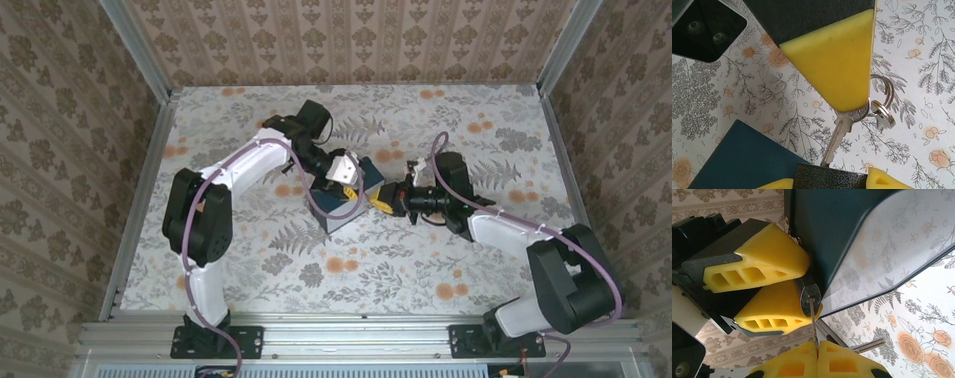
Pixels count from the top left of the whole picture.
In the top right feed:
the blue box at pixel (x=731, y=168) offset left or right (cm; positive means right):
-5
